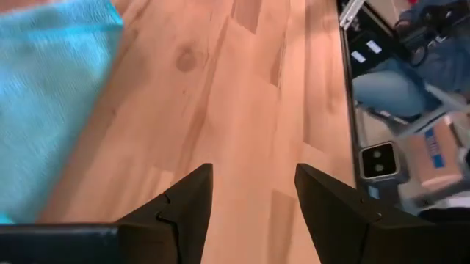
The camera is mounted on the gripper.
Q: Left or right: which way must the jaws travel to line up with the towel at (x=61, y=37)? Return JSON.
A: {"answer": "left"}
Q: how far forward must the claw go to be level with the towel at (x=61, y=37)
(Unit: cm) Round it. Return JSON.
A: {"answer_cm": 8}
